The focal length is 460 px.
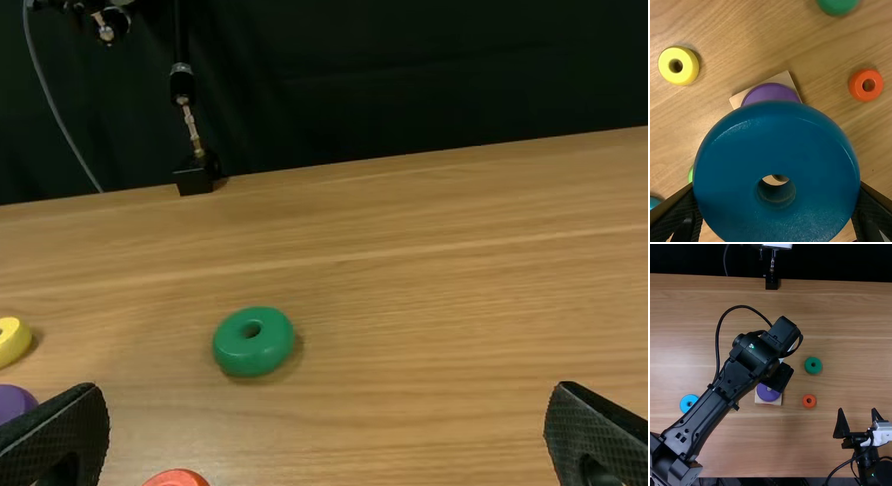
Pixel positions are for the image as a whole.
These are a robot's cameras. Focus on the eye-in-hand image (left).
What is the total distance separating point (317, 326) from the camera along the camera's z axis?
0.346 m

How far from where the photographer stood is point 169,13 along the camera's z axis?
621 millimetres

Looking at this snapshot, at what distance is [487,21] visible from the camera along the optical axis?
1.992 ft

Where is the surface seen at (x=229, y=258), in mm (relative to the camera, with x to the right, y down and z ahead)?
(-93, 15, 450)

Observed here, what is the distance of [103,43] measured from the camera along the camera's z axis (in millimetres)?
507

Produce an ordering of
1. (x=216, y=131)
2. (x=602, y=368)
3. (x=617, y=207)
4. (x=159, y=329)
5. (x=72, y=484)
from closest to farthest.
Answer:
(x=72, y=484), (x=602, y=368), (x=159, y=329), (x=617, y=207), (x=216, y=131)

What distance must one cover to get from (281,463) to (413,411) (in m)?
0.081

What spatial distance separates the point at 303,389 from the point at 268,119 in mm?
501

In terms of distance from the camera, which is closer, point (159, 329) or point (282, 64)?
point (159, 329)

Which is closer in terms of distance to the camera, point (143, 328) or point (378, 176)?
point (143, 328)

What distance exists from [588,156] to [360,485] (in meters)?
0.461

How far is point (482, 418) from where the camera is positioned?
25.7 centimetres

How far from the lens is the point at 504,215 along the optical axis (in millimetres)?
438

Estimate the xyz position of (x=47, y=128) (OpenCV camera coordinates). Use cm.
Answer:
(-44.1, -18.4, 72.0)

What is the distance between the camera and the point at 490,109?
0.666 meters

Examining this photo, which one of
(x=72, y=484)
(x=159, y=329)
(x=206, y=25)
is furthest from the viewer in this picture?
(x=206, y=25)

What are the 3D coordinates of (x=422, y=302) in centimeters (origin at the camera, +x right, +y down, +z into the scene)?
(7.6, 4.6, 35.0)

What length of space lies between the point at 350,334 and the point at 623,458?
0.266 meters

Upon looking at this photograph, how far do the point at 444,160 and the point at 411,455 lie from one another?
0.403 m

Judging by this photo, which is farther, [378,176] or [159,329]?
[378,176]

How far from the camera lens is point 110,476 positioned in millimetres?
263

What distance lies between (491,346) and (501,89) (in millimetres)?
475

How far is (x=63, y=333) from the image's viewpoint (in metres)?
0.387
